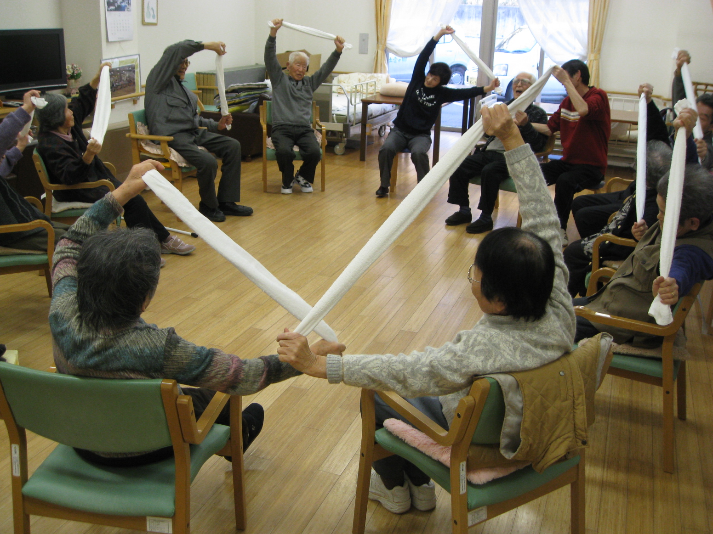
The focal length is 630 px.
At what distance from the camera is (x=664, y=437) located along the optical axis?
229cm

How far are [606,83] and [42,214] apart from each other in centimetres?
664

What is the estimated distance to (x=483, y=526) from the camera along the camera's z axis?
203 centimetres

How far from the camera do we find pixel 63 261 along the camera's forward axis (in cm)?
169

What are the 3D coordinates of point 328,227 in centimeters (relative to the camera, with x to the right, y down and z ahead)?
(-22, -31, 489)

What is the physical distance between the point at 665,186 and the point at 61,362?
2185 mm

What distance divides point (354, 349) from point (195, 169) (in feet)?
8.64

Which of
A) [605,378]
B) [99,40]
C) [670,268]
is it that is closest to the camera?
[670,268]

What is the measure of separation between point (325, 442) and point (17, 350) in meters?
1.58

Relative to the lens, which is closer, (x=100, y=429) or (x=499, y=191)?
(x=100, y=429)

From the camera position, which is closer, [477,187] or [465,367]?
[465,367]

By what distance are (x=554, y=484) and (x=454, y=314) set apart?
71.7 inches

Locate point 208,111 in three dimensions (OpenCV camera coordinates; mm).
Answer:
(-1472, -1546, 6224)

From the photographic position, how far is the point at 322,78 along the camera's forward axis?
5.79 m

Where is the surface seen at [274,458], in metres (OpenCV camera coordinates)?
(-0.30, 0.71, 2.31)

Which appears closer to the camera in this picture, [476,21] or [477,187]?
[477,187]

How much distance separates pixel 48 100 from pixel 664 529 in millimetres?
3672

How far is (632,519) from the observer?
6.76 ft

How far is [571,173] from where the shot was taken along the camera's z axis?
458 centimetres

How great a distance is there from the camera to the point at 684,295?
219cm

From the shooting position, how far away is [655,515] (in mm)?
2081

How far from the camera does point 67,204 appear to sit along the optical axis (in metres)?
3.78

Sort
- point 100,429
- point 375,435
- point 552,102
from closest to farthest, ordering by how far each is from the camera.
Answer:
point 100,429 < point 375,435 < point 552,102
